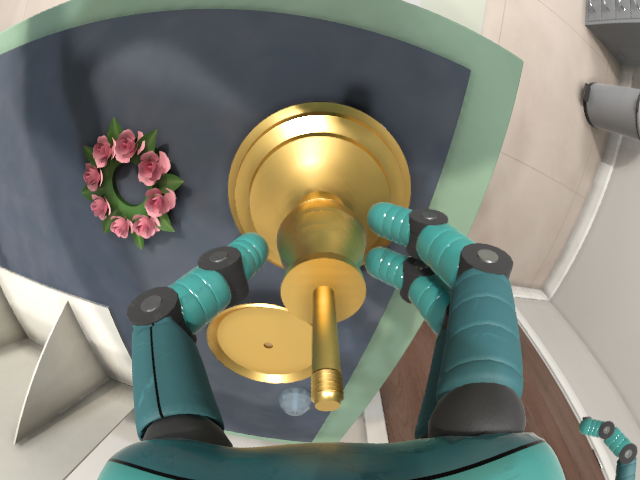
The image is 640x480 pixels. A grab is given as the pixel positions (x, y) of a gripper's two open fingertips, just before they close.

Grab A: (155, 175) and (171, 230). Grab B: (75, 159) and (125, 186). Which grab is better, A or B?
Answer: B

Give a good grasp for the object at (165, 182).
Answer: [[103, 118], [124, 174]]

